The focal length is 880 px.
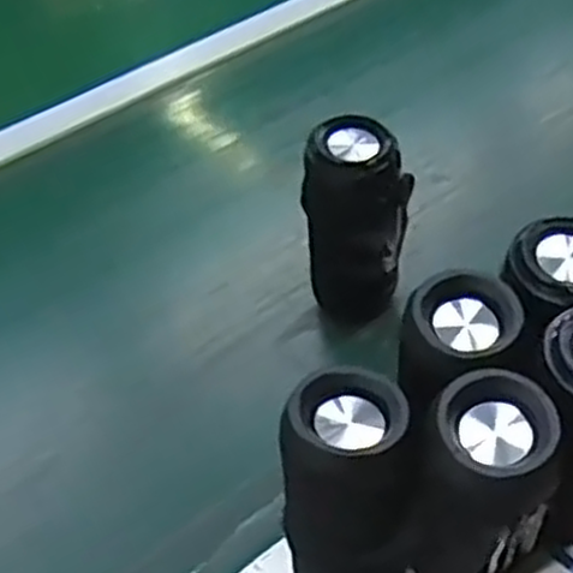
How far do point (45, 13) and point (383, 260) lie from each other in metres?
1.100

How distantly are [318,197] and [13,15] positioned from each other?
1102 mm

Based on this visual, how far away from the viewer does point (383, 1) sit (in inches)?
48.28

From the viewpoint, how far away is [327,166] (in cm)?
59.2

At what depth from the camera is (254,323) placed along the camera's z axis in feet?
2.284

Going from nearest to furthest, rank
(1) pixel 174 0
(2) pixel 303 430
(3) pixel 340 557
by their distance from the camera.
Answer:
(2) pixel 303 430
(3) pixel 340 557
(1) pixel 174 0

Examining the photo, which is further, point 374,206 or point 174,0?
point 174,0

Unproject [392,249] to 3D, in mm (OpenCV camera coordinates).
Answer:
(78, -27, 651)

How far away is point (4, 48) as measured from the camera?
1.564 metres

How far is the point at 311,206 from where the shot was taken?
0.624m

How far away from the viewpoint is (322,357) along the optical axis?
0.693 m

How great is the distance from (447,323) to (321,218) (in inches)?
7.82

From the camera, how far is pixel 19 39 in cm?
156.2

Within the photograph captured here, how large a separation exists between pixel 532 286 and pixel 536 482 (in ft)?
0.376

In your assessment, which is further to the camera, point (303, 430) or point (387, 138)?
point (387, 138)

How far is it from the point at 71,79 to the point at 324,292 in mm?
1101

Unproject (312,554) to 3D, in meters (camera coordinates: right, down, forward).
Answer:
(0.014, 0.141, 0.459)

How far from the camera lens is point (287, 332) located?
27.41 inches

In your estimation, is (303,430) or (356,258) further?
(356,258)

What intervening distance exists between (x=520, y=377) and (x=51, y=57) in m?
1.379

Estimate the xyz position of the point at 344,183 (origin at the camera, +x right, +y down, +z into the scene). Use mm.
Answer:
(39, -69, 594)

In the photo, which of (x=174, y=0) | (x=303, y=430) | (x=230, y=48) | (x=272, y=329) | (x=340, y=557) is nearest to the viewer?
(x=303, y=430)

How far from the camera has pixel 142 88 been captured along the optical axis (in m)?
1.068
